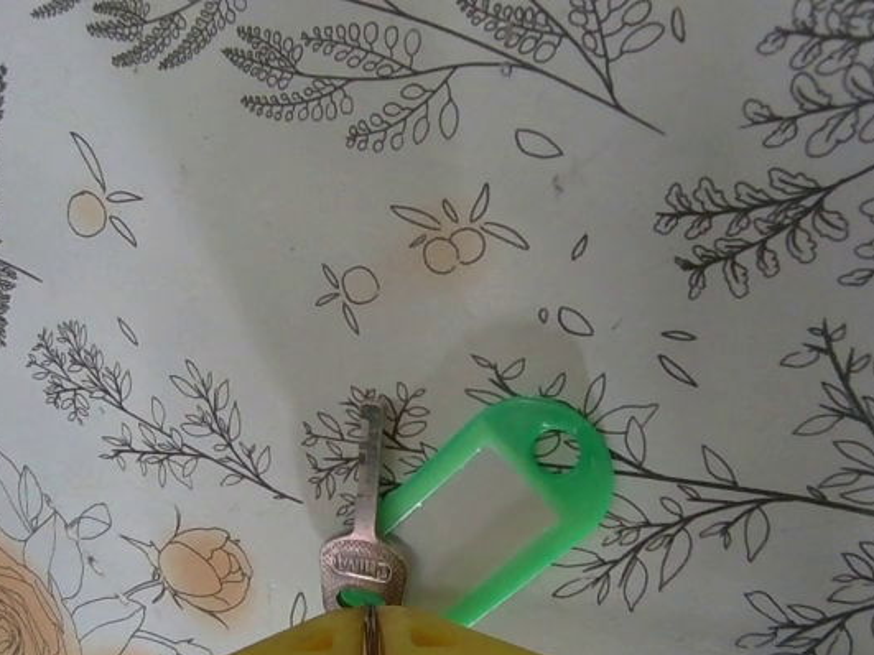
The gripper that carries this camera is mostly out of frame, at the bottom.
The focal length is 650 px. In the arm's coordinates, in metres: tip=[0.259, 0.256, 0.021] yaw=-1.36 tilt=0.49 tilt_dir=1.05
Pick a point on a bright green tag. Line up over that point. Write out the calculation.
Bright green tag: at (501, 510)
Spot straight below the gripper: (391, 613)
Offset right in the picture ≈ 0.017 m
Offset up in the picture ≈ 0.019 m
Picture right, in the arm's axes = (cos(yaw), sin(yaw)) = (cos(-1.36), sin(-1.36)) = (0.209, -0.978)
Picture up, in the arm's axes = (-sin(yaw), cos(yaw)) = (0.978, 0.209)
Move = offset right × picture right + offset up × picture up = 0.017 × (0.209, -0.978) + 0.019 × (0.978, 0.209) = (0.022, -0.013) m
Goal = tip + move = (0.259, 0.256) + (0.022, -0.013) = (0.281, 0.243) m
Length of the move = √(0.022² + (-0.013)²) = 0.026 m
Lined up before moving (within 0.02 m)? 0.026 ≥ 0.02, so no
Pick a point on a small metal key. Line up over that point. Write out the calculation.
Small metal key: at (364, 552)
Spot straight below the gripper: (391, 613)
Offset right in the picture ≈ -0.003 m
Offset up in the picture ≈ 0.011 m
Picture right, in the arm's axes = (cos(yaw), sin(yaw)) = (cos(-1.36), sin(-1.36)) = (0.209, -0.978)
Picture up, in the arm's axes = (-sin(yaw), cos(yaw)) = (0.978, 0.209)
Move = offset right × picture right + offset up × picture up = -0.003 × (0.209, -0.978) + 0.011 × (0.978, 0.209) = (0.010, 0.005) m
Goal = tip + move = (0.259, 0.256) + (0.010, 0.005) = (0.269, 0.261) m
Length of the move = √(0.010² + 0.005²) = 0.011 m
Lined up before moving (within 0.02 m)? 0.011 < 0.02, so yes
